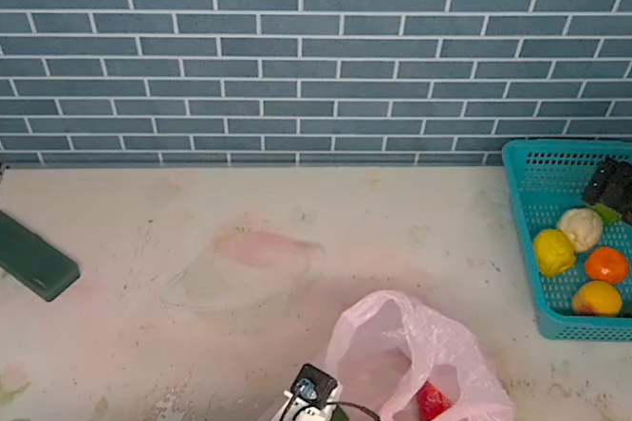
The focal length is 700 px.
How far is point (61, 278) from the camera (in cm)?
106.5
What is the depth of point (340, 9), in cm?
103.9
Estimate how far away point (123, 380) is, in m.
0.98
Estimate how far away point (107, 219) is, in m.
1.16
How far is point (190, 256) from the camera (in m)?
1.13
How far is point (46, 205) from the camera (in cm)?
119.2
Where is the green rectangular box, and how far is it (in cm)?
(17, 252), 111.0 cm
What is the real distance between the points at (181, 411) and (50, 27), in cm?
60.7
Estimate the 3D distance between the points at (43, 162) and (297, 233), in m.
0.50
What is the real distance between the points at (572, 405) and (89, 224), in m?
0.79
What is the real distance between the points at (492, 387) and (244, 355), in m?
0.37
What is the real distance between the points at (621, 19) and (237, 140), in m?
0.65
